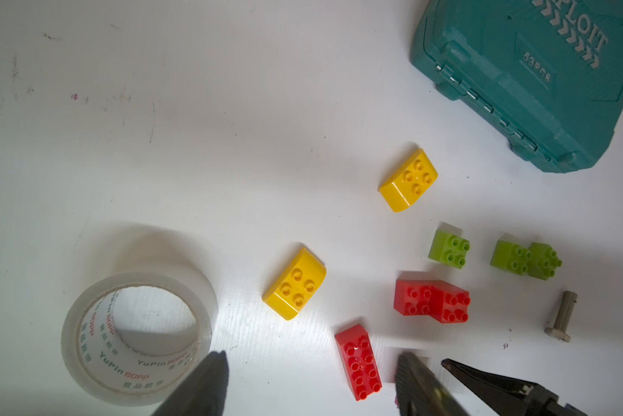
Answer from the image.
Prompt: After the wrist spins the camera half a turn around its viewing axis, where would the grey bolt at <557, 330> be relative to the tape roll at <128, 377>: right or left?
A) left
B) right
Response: A

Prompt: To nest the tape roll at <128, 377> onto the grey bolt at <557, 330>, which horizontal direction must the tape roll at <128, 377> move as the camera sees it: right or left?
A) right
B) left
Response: A

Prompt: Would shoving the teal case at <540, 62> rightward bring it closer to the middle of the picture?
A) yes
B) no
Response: B

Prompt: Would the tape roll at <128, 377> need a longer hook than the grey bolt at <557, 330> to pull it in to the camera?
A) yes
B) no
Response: B

